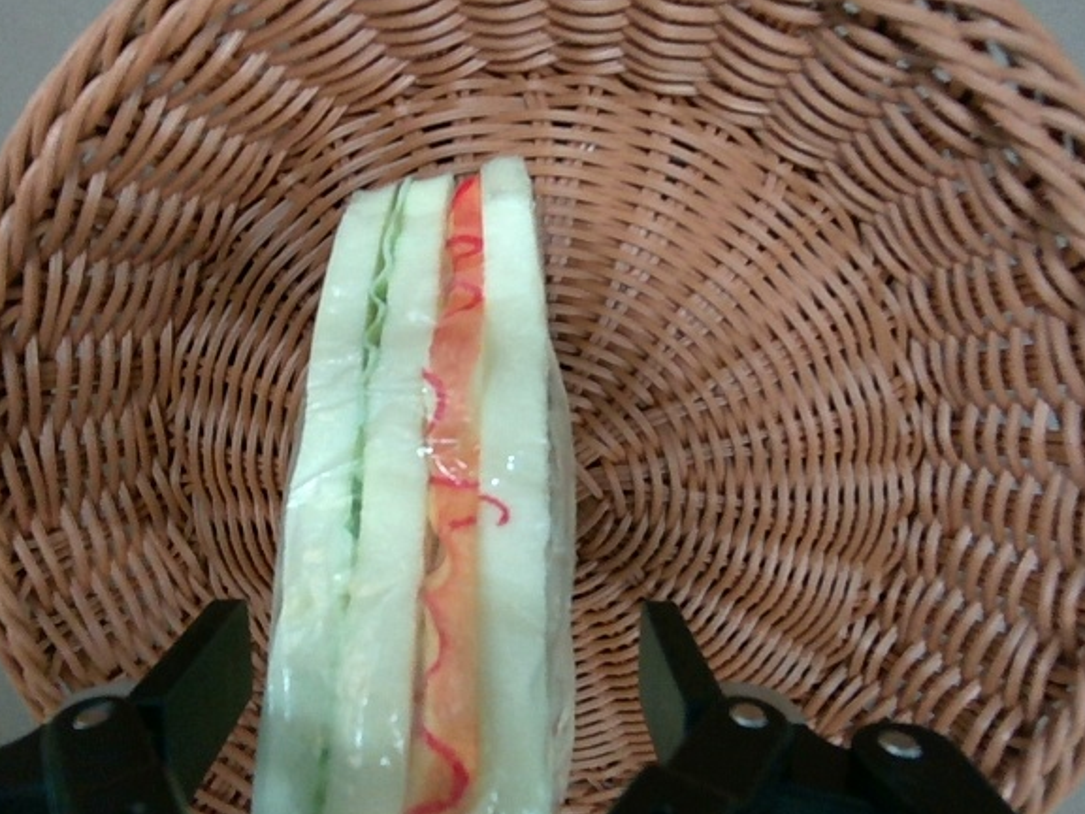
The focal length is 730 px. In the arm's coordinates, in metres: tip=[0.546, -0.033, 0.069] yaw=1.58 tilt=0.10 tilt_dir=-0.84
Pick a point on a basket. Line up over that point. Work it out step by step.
Basket: at (810, 149)
Going straight down, the gripper lands at: (450, 618)
Error right in the image ≈ 0.086 m
Error up in the image ≈ 0.103 m
Image right, in the arm's axes = (cos(yaw), sin(yaw)) = (cos(1.58), sin(1.58)) = (-0.009, 1.000)
Image up, in the arm's axes = (-sin(yaw), cos(yaw)) = (-1.000, -0.009)
Move = error right × image right + error up × image up = 0.086 × (-0.009, 1.000) + 0.103 × (-1.000, -0.009) = (-0.104, 0.085) m
New position = tip + move = (0.546, -0.033) + (-0.104, 0.085) = (0.442, 0.052) m
Distance to move = √((-0.104)² + 0.085²) = 0.134 m
Already lined up (within 0.02 m)? 0.134 ≥ 0.02, so no
